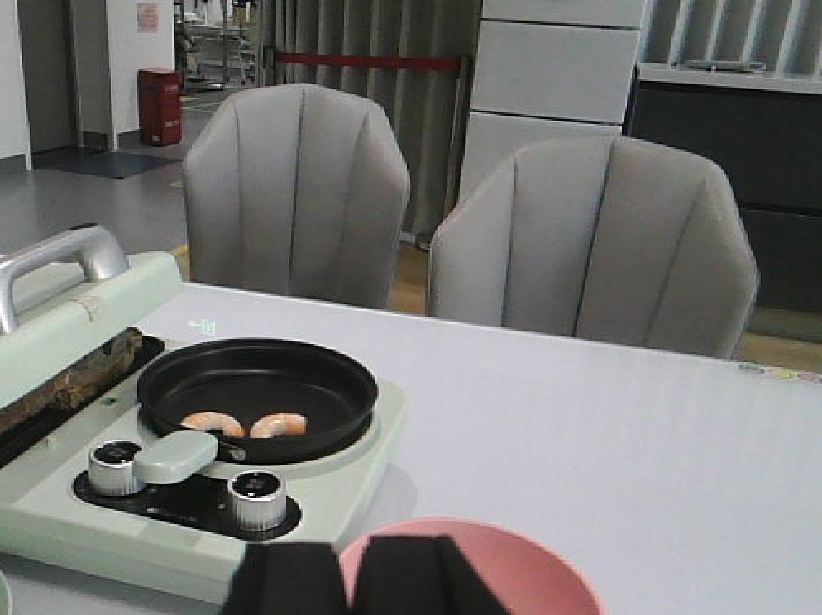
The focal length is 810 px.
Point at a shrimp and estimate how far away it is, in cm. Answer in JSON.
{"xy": [275, 425], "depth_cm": 53.5}
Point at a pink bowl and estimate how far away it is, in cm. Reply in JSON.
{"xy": [536, 586], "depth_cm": 44.9}
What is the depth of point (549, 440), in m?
0.679
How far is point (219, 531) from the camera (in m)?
0.432
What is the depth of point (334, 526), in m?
0.444
